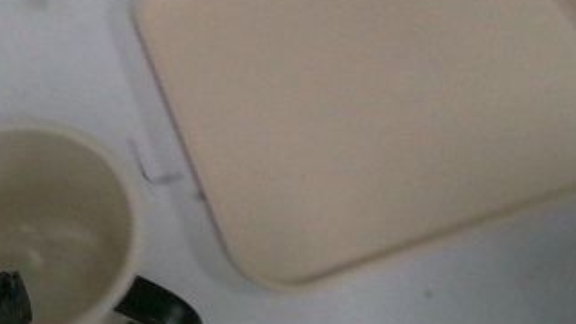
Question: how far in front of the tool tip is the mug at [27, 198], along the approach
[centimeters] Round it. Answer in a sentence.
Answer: Along where the gripper points, the separation between its tips and the mug at [27, 198] is 19 centimeters.

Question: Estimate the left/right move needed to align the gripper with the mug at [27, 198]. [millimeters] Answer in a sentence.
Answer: The lateral move that lines the hand up with the mug at [27, 198] is 104 millimeters to the left.

